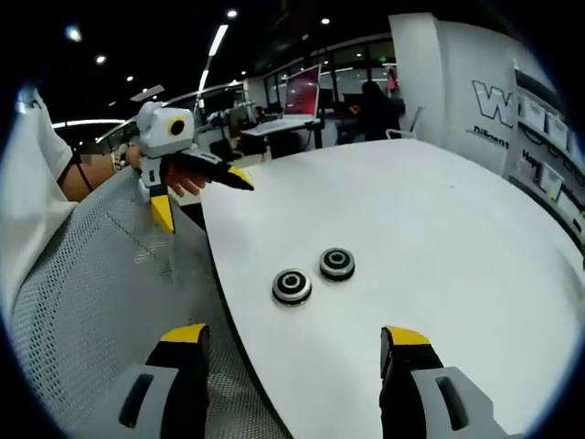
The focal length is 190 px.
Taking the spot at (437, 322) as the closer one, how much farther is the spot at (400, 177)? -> 25.8 cm
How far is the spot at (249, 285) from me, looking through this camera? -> 21.7 cm
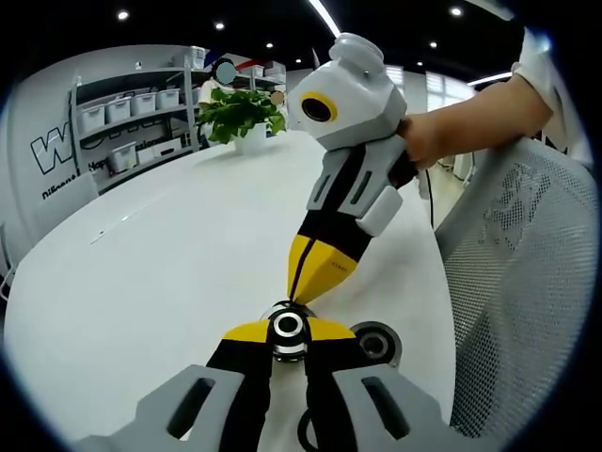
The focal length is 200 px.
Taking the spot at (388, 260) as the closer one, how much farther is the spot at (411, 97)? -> 367.6 cm
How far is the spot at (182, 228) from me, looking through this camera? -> 27.4 cm
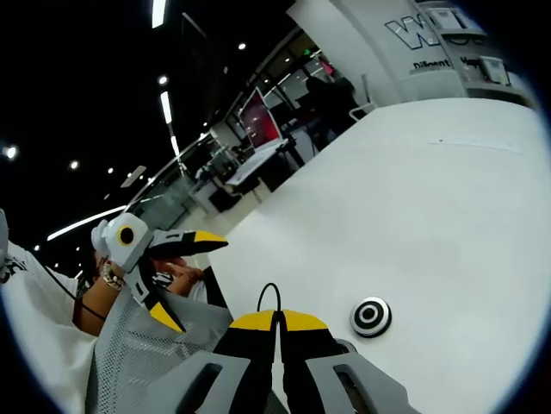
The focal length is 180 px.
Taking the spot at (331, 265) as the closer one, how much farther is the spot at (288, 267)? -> 4.8 cm
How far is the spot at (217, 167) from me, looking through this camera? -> 354.6 cm
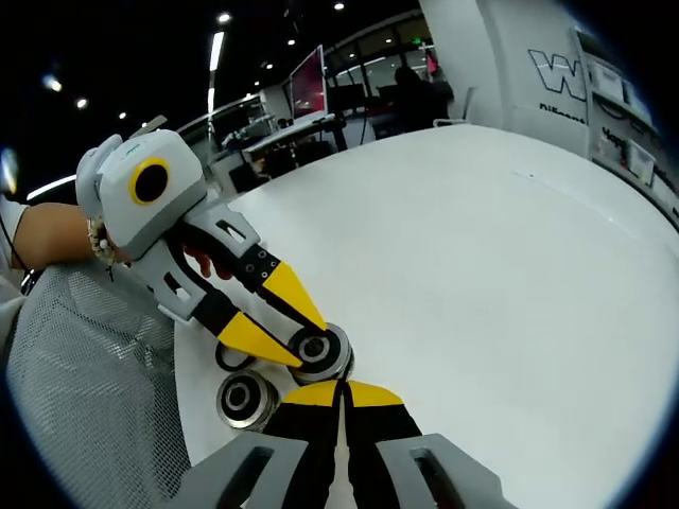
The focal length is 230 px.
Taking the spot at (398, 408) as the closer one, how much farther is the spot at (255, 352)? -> 3.1 cm
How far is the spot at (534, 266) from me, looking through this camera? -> 14.8 cm
